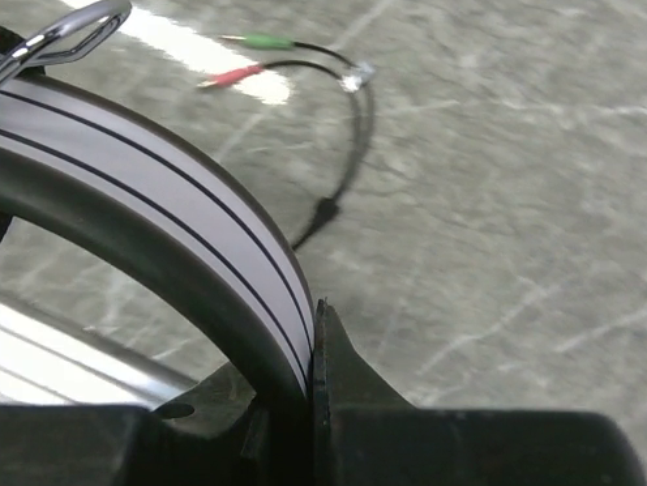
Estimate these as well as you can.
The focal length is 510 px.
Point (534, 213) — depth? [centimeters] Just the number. 37.0
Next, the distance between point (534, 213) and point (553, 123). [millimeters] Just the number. 65
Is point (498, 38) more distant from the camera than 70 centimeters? No
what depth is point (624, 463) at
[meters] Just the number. 0.031
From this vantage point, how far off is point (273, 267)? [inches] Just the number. 3.9
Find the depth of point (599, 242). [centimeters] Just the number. 37.2
